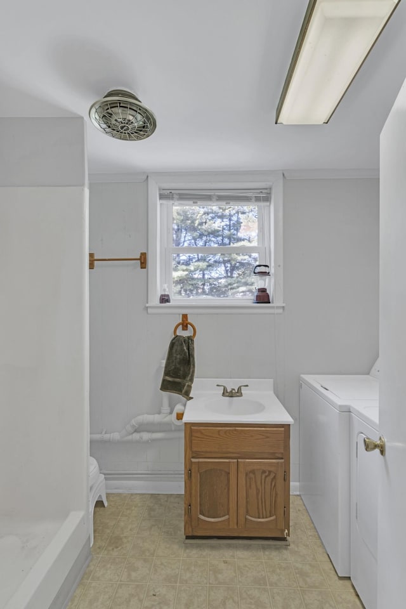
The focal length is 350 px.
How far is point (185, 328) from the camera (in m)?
2.45
